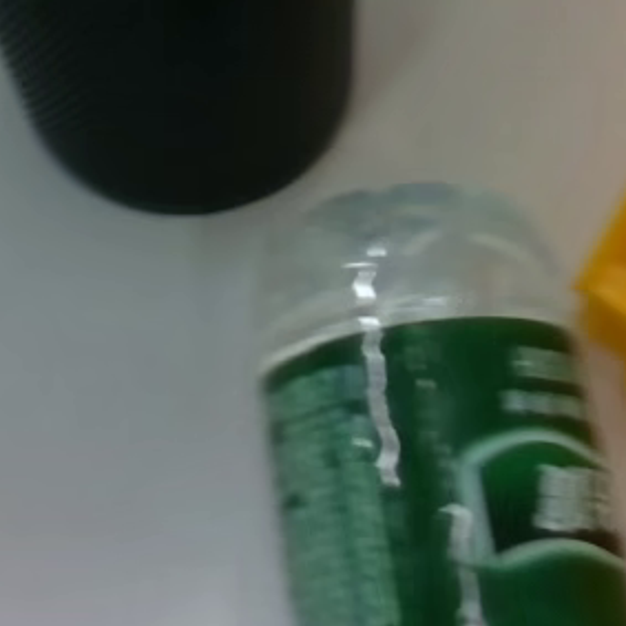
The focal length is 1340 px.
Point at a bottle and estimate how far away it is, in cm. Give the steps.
Location: (439, 461)
Edges: (272, 447), (584, 406)
Span in pixels = √((584 - 272)² + (447 - 406)²) = 315 px
Real span ≈ 5.5 cm
Depth = focal length · real span / span in pixels = 1340 · 5.5 / 315 = 23.4 cm
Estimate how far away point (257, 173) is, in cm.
29.2
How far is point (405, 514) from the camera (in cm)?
21.7
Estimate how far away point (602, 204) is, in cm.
29.6
